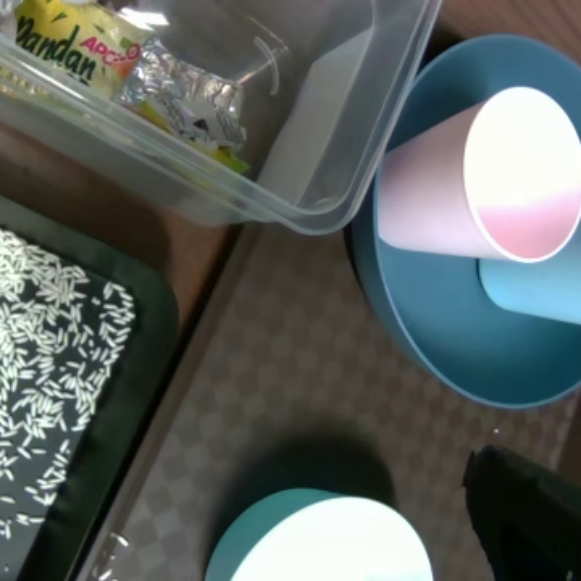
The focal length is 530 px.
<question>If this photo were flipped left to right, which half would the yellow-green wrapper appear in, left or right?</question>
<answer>right</answer>
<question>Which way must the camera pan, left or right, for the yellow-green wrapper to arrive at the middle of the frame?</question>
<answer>left</answer>
